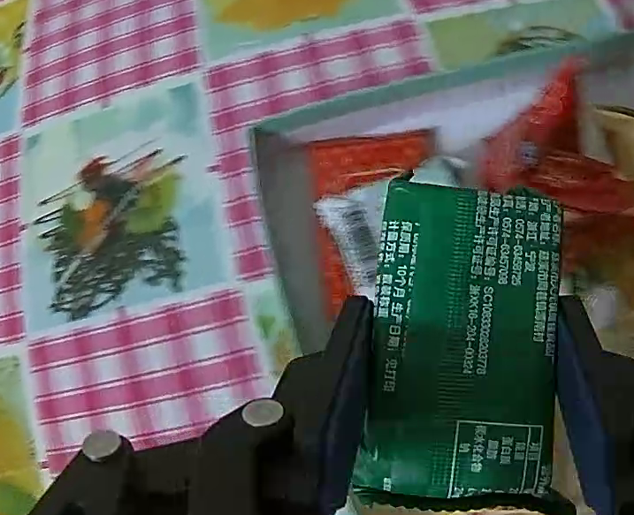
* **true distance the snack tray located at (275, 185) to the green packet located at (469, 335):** 15 centimetres
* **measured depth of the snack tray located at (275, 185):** 25 centimetres
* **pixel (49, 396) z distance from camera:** 25 centimetres
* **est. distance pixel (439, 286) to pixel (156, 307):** 17 centimetres
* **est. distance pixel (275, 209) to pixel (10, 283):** 16 centimetres
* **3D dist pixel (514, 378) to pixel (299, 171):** 17 centimetres
